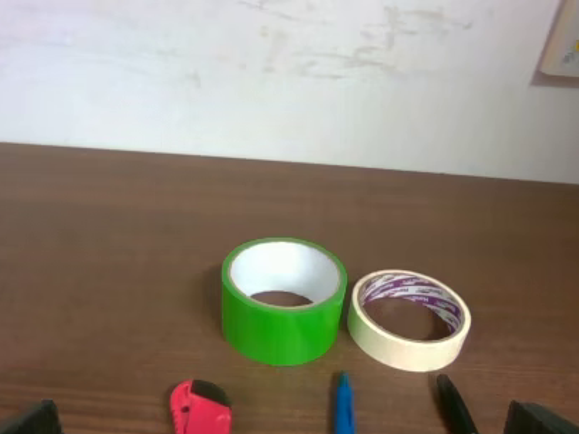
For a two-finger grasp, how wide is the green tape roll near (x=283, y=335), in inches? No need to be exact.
3 in

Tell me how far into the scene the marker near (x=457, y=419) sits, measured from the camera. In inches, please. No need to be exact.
11 in

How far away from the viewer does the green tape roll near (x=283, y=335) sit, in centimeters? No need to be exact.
31 cm

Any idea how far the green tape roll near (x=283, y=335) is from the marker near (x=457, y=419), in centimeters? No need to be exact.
12 cm

